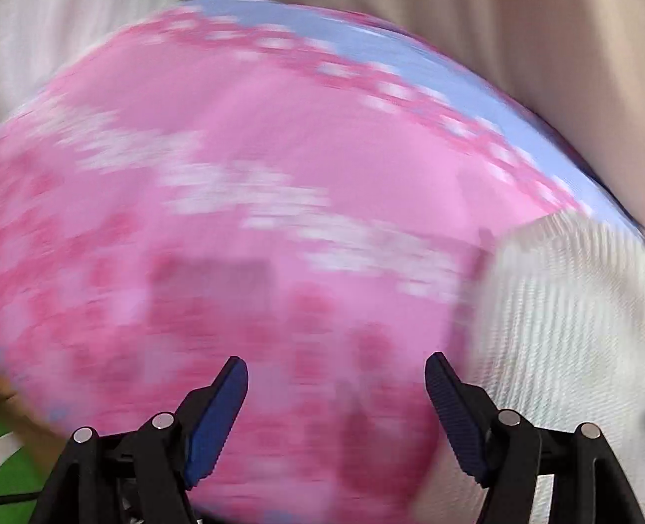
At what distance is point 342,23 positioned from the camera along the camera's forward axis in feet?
1.512

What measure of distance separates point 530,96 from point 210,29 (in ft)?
2.125

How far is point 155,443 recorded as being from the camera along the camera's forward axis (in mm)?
59

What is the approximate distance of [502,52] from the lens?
1.431 feet

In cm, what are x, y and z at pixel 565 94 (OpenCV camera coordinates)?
(47.6, -34.6, 39.4)

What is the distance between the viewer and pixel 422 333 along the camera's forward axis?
25.2cm

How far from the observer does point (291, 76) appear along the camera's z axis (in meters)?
0.344

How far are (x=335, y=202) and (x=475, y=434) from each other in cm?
23.8

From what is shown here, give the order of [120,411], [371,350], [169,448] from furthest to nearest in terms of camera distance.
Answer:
[371,350] > [120,411] > [169,448]

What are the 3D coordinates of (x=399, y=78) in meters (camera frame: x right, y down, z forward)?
(0.120, -0.296, 0.415)

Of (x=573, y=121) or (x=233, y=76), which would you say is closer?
(x=233, y=76)

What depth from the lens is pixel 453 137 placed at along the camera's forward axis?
1.265 feet

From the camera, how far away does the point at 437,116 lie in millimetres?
396

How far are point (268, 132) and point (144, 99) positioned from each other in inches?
6.51

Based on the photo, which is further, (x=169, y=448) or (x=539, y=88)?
(x=539, y=88)

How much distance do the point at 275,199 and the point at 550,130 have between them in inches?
27.15

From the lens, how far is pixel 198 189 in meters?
0.244

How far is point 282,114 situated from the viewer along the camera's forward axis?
310mm

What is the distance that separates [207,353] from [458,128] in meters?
0.442

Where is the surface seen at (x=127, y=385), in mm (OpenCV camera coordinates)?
(-140, 85, 172)

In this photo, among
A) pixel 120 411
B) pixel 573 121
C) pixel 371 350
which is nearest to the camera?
pixel 120 411

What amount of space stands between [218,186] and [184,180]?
3.2 centimetres
